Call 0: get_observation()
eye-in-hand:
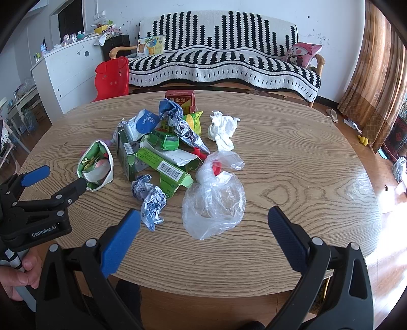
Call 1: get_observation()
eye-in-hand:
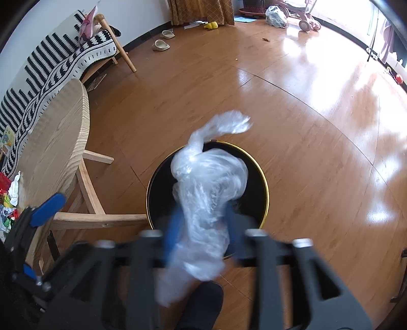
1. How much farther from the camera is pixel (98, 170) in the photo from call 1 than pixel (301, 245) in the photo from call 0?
646 mm
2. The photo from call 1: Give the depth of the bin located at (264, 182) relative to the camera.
274 mm
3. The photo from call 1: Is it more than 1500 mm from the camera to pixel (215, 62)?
no
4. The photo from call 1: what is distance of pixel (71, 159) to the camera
150 mm
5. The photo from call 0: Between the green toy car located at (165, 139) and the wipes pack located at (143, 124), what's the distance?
76 mm
